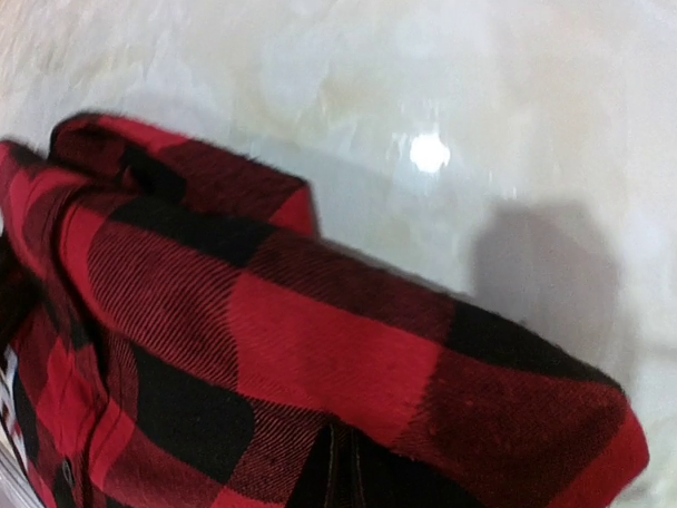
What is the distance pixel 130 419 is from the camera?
10.9cm

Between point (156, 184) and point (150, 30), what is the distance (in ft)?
0.241

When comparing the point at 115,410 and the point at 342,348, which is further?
the point at 115,410

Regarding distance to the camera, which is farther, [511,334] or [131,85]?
[131,85]

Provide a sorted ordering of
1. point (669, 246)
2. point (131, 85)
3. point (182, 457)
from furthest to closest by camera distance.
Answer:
1. point (131, 85)
2. point (182, 457)
3. point (669, 246)

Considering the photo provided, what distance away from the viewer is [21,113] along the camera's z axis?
17.7 cm

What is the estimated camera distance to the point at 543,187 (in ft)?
0.272

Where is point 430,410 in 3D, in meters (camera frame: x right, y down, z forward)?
(0.020, 0.034, 0.076)

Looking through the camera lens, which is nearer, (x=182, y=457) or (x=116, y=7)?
(x=182, y=457)

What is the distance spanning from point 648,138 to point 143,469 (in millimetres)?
181

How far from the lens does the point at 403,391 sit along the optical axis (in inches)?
3.01

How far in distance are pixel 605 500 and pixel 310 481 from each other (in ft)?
0.273

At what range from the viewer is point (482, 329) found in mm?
81

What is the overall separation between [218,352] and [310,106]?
71 millimetres

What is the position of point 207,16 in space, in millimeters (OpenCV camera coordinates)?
(-48, -87, 115)

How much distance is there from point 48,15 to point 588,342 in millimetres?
325

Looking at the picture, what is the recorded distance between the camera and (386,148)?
9.7 centimetres

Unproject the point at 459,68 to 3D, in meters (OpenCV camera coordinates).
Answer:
(0.031, -0.048, 0.087)

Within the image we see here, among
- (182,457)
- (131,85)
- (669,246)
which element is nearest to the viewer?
(669,246)

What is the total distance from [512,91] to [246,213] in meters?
0.079

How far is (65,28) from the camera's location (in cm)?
15.5

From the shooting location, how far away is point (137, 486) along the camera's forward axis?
10.2 cm

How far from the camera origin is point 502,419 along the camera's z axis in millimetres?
74
